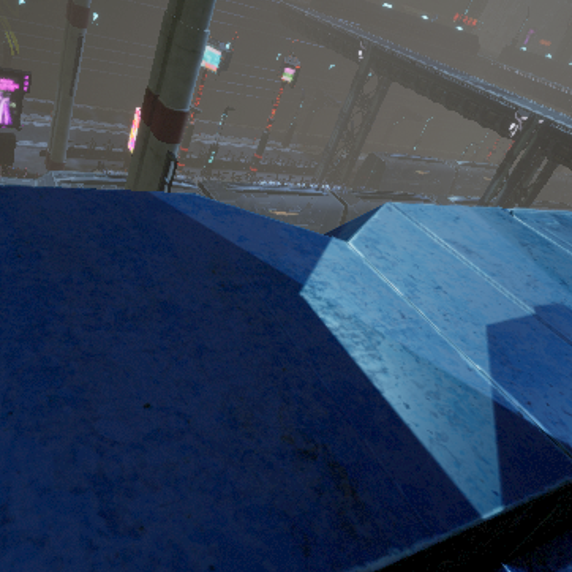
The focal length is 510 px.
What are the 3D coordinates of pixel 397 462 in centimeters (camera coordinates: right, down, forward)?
(21, 33, 110)

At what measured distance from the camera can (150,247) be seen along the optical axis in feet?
4.48

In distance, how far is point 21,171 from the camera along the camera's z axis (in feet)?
90.8

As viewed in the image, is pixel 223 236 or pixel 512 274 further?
pixel 512 274

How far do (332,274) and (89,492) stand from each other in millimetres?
988

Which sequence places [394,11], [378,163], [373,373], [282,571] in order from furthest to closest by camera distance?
[394,11], [378,163], [373,373], [282,571]

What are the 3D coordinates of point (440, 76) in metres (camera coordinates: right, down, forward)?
(9.28, -12.86, 30.77)

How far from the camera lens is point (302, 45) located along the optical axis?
46.6 m

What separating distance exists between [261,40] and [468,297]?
48.0 metres

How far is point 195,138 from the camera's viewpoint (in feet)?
137

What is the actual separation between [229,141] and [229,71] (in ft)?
22.9

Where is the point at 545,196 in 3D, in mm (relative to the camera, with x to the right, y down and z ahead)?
(25476, -9324, 53627)

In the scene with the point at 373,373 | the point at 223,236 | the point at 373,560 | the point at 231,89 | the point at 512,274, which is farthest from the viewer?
the point at 231,89

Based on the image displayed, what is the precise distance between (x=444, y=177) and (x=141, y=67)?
27.1 meters

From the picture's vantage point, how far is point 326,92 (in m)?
51.8

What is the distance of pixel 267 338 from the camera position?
1245mm

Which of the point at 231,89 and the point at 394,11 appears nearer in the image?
the point at 231,89

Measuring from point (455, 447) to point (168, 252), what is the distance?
82 cm

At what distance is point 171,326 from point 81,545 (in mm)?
495

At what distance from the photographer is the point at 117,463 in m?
0.85

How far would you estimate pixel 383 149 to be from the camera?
58621 mm

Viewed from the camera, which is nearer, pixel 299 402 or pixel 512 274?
pixel 299 402

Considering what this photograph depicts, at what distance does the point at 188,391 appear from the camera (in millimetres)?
1026
